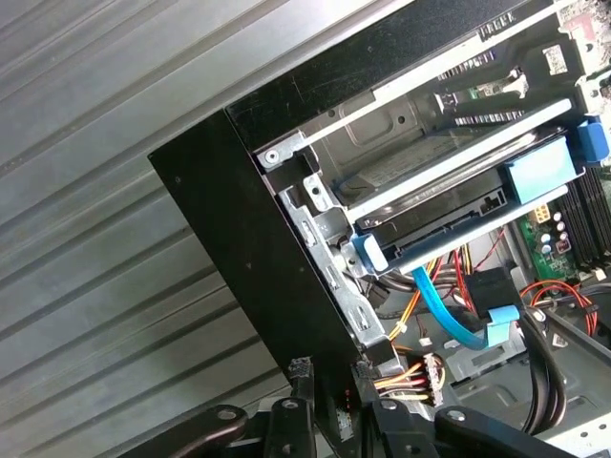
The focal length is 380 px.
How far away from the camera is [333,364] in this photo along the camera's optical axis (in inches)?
6.58

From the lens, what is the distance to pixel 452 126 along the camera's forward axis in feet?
0.949

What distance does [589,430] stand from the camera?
0.635 feet

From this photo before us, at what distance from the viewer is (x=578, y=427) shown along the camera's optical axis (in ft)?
0.634

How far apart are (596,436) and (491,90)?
197 millimetres

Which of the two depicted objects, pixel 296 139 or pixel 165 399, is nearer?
pixel 296 139

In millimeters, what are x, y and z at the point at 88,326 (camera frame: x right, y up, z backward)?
(-202, -86, -348)

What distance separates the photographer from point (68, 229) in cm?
32.5

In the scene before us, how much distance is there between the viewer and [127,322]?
0.348 meters

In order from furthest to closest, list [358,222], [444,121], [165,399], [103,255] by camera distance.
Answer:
[165,399] → [103,255] → [444,121] → [358,222]

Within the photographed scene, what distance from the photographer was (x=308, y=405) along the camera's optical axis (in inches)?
4.34

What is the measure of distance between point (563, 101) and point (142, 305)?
1.121 feet

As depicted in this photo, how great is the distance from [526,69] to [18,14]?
35.0 cm

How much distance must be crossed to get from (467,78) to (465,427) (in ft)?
0.719

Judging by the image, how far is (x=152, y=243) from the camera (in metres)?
0.330

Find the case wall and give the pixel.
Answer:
(240, 230)

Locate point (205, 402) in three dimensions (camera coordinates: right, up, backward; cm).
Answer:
(-9.9, -16.7, -37.3)

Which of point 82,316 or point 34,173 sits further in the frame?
point 82,316
